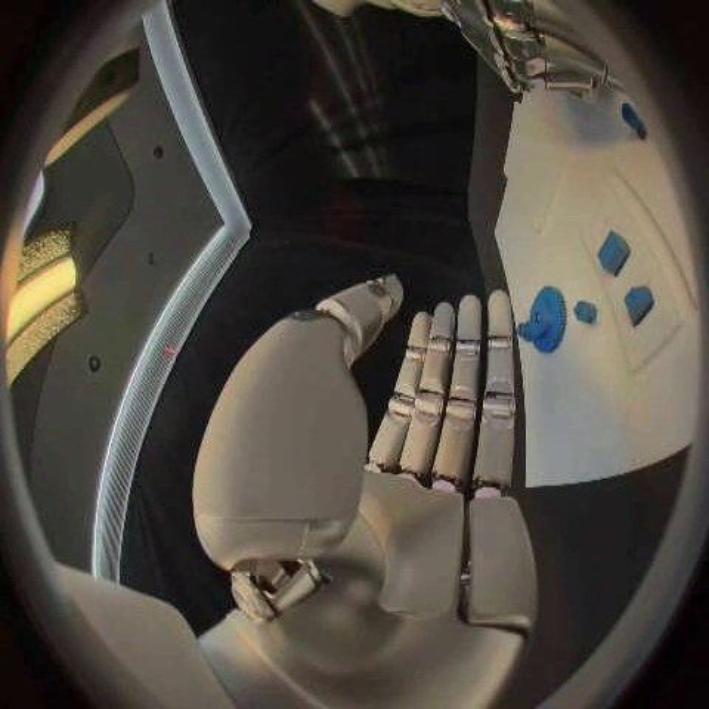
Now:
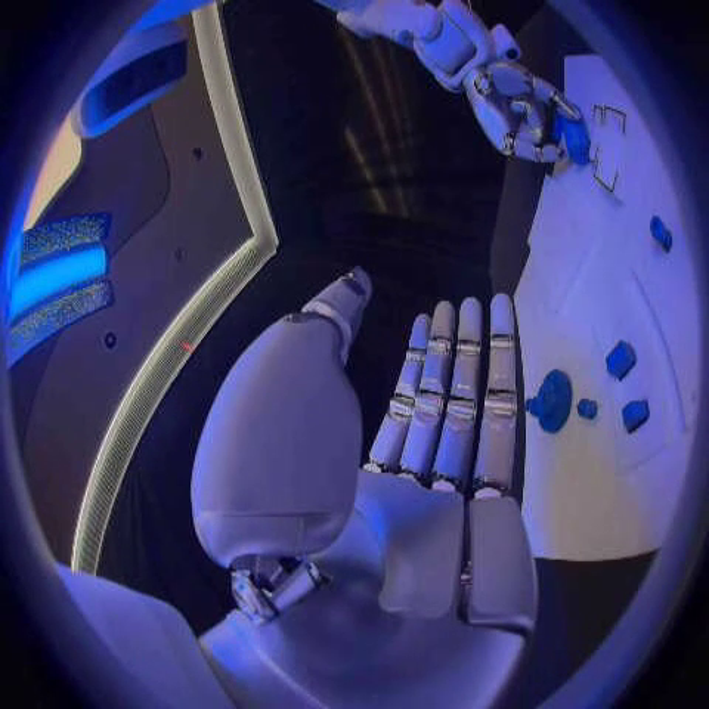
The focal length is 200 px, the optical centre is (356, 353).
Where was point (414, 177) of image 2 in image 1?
[383, 136]
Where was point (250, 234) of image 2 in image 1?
[221, 222]
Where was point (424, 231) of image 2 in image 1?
[399, 188]
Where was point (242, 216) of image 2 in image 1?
[211, 206]
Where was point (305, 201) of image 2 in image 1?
[274, 179]
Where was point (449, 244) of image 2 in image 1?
[425, 198]
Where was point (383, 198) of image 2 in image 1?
[353, 162]
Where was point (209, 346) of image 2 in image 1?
[193, 345]
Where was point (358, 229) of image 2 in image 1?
[331, 198]
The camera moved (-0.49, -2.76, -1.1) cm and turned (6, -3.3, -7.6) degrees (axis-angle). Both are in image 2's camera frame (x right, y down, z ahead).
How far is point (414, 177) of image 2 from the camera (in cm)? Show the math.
Match in image 1: (383, 136)
Lens distortion: too large to triangulate
Estimated depth ≈ 78.2 cm
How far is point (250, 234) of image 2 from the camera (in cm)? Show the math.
Match in image 1: (221, 222)
Lens distortion: too large to triangulate
Estimated depth ≈ 128.6 cm
